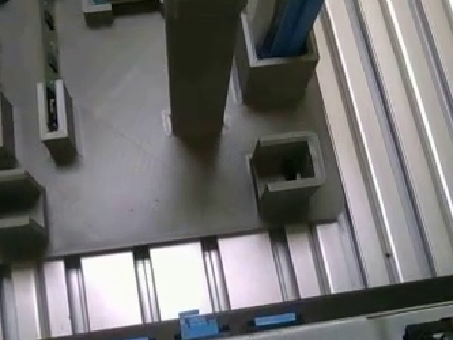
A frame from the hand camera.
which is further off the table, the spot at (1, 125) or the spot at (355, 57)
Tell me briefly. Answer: It's the spot at (1, 125).
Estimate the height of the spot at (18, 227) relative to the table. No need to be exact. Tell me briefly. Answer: Its height is 4 centimetres.
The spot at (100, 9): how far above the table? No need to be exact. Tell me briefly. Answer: It's 2 centimetres up.
